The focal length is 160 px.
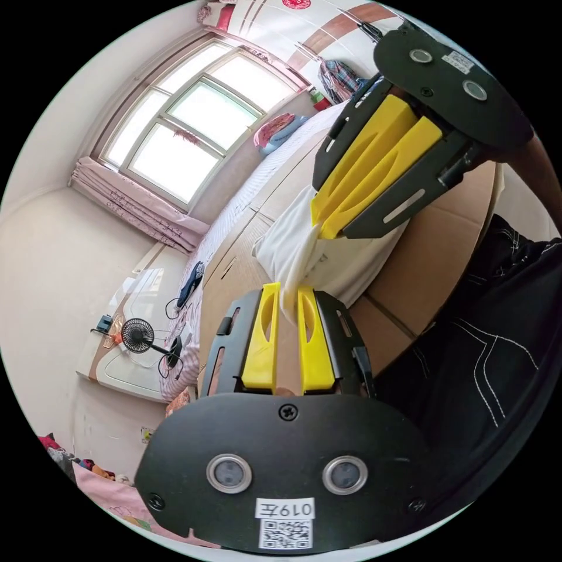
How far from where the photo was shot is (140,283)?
176.5 centimetres

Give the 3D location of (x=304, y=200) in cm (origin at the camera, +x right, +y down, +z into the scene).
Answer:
(5.3, -22.0, 38.9)

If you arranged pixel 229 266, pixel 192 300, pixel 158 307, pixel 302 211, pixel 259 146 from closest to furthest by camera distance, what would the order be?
pixel 302 211
pixel 229 266
pixel 192 300
pixel 158 307
pixel 259 146

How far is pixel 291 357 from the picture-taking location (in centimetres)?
28.5

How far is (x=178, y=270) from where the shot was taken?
257.5 cm

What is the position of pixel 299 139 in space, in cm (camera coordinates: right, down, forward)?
(16.8, -162.1, 138.8)

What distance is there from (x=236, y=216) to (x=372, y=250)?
63.42 inches

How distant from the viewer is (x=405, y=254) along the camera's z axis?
22.7 centimetres

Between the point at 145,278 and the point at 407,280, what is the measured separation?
2.79m

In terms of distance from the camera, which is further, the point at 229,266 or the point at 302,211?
the point at 229,266

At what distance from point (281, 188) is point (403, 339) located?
2.921ft

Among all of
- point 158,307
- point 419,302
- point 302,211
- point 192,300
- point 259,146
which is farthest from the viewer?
point 259,146

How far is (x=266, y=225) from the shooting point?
712mm

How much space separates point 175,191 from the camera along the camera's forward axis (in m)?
2.68

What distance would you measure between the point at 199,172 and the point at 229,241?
114.64 inches

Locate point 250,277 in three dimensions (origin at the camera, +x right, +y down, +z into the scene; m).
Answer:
(-0.126, -0.032, 0.600)

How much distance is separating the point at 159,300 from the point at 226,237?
145.5cm

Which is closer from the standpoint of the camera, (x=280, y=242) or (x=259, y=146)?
(x=280, y=242)

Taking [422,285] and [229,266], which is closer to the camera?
[422,285]

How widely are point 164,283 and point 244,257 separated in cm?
214.6

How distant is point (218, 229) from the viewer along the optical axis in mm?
2088

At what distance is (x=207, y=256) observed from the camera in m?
1.75

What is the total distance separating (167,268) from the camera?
7.887 ft
